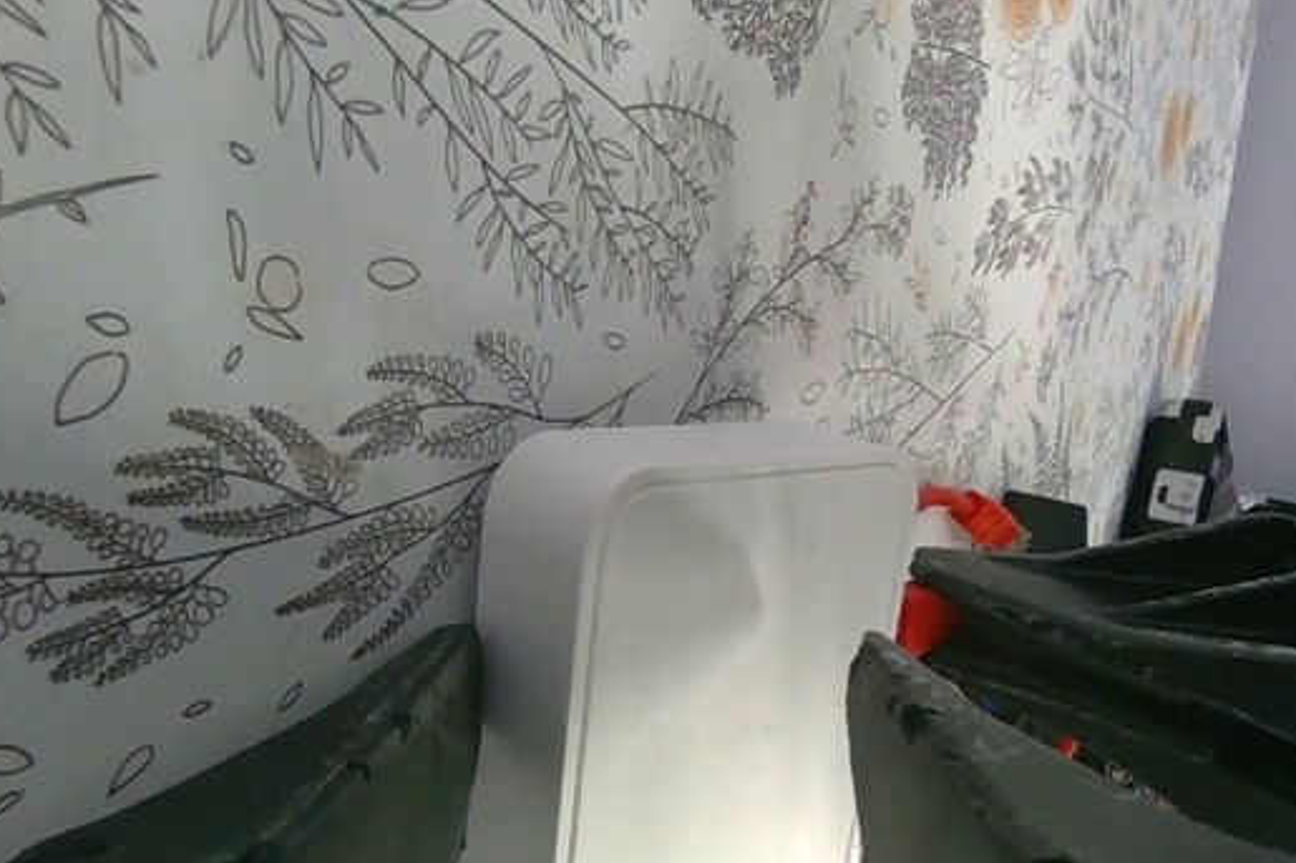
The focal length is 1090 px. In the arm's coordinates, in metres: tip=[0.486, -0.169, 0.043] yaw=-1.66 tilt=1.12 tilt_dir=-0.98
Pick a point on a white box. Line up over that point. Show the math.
White box: pixel (695, 547)
Where the gripper would land: (658, 650)
Gap right in the image ~ 0.000 m
Gap up in the image ~ 0.016 m
Image right, in the arm's axes = (cos(yaw), sin(yaw)) = (cos(-1.66), sin(-1.66)) = (-0.089, -0.996)
Image up, in the arm's axes = (-sin(yaw), cos(yaw)) = (0.996, -0.089)
Move = gap right * image right + gap up * image up = 0.000 * (-0.089, -0.996) + 0.016 * (0.996, -0.089) = (0.016, -0.001) m
Goal = tip + move = (0.486, -0.169) + (0.016, -0.001) = (0.502, -0.170) m
Distance to move = sqrt(0.016**2 + (-0.001)**2) = 0.016 m
Lined up already (within 0.02 m)? 0.016 < 0.02, so yes
